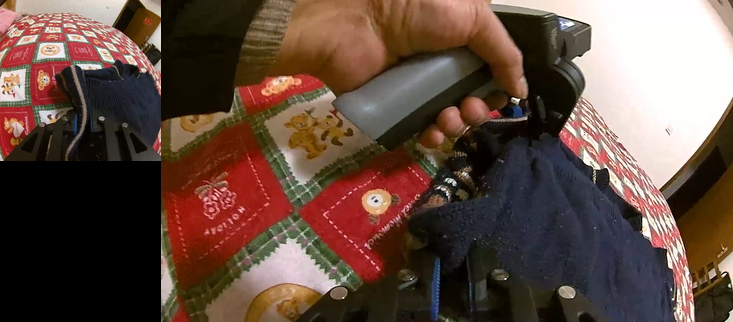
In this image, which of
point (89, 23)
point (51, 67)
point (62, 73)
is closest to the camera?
point (62, 73)

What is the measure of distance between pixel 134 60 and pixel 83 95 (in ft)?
1.37

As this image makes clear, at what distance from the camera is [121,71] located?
0.20 m

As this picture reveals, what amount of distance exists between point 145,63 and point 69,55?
62.5 cm

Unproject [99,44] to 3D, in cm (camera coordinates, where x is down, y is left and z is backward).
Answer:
(-15.5, -8.3, -30.0)

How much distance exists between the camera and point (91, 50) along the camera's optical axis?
0.24 m

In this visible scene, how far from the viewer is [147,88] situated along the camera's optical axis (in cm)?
21.0

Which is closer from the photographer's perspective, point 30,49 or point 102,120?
point 102,120

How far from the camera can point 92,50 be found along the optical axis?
238mm

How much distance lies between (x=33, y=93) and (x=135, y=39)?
2839mm

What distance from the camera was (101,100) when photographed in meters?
0.13

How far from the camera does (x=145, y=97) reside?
0.18m

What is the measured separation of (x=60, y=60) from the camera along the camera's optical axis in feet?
0.56

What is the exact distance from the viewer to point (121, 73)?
0.20m

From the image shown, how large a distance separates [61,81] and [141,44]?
2.67 meters

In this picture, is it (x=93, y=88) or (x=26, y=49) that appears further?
(x=26, y=49)

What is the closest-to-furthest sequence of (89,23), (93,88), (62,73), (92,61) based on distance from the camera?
1. (62,73)
2. (93,88)
3. (92,61)
4. (89,23)

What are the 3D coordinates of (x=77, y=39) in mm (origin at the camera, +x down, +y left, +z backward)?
(-157, 13, -260)

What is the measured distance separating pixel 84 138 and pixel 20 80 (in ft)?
0.51

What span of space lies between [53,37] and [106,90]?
0.25m

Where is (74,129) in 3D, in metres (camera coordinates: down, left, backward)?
(0.046, 0.006, -0.061)

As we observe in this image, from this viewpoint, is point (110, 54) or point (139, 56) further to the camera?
point (139, 56)

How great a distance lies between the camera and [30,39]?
19.6 cm
